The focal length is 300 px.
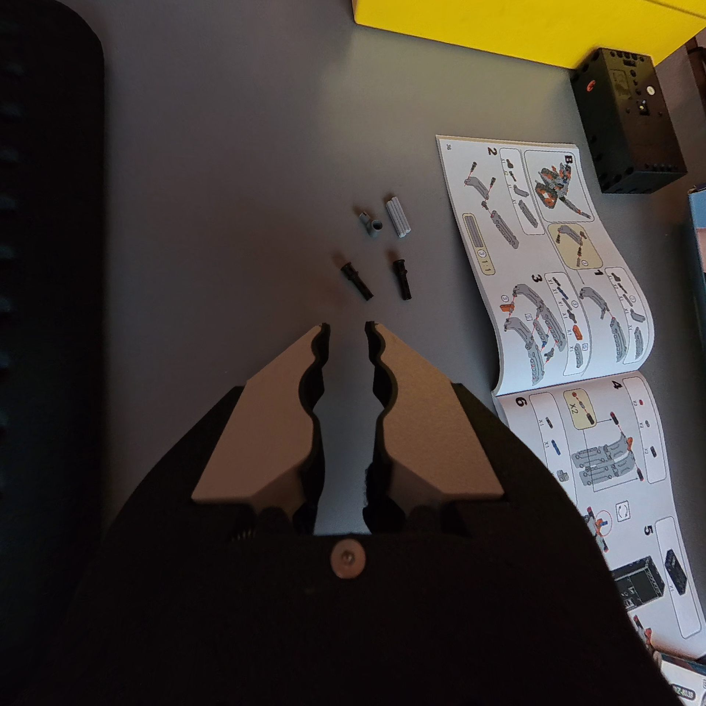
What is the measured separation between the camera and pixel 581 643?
0.04 meters

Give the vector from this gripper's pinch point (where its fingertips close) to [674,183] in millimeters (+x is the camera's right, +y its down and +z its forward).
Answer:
(285, -136, 108)

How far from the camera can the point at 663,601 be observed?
0.618ft

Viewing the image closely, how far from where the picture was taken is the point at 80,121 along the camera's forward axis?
13.9cm

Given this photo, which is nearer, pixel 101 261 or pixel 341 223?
pixel 101 261

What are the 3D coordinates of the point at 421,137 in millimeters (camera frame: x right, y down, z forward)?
(47, -147, 202)

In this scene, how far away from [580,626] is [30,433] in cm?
16.8

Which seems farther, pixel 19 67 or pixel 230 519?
pixel 19 67

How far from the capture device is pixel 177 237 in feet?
0.50

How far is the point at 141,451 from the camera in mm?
135

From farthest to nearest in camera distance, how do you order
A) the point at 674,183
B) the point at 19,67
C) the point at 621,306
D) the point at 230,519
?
the point at 674,183 → the point at 621,306 → the point at 19,67 → the point at 230,519

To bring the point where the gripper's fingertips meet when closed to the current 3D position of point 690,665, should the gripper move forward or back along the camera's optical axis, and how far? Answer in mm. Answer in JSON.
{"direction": "forward", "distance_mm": 27}

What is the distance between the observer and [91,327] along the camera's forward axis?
130mm

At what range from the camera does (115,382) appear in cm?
13.7

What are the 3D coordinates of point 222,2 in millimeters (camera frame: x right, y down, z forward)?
(-80, -214, 181)

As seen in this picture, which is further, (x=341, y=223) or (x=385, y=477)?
(x=341, y=223)

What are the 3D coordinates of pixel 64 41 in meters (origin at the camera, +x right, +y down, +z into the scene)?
(-0.136, -0.146, 0.139)

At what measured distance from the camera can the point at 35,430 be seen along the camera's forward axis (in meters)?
0.11

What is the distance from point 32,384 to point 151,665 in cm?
12.5

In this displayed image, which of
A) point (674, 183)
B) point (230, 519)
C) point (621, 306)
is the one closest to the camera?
point (230, 519)

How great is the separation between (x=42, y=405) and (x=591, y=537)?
0.575 feet

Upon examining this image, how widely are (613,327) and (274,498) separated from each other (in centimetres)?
23.3

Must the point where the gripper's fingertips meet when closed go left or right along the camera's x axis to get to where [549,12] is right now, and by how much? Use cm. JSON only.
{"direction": "right", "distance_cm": 13.7}

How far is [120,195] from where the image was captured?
0.15 meters

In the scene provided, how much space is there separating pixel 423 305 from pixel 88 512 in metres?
0.19

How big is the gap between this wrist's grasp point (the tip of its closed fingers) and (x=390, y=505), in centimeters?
9.6

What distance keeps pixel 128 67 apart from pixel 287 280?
14.3cm
